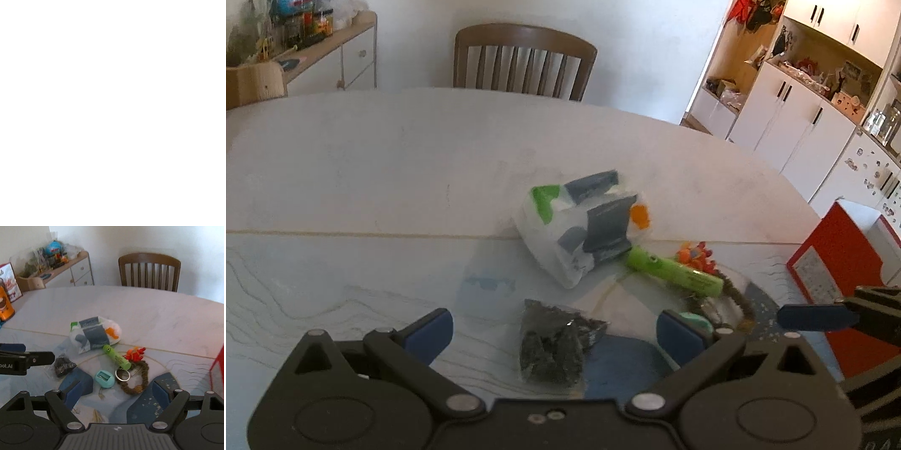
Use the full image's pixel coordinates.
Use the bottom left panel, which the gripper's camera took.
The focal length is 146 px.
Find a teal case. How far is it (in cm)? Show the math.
Pixel: (104, 378)
Edge pixels: (98, 371), (112, 386)
Size in the image = √((112 − 98)² + (386 − 371)²) = 21 px
True size ≈ 3.8 cm
Depth = focal length × true size ÷ size in the image = 146 × 3.8 ÷ 21 = 26.4 cm
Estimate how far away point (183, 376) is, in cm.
26.5
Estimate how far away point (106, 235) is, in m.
0.90
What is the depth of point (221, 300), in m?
1.01
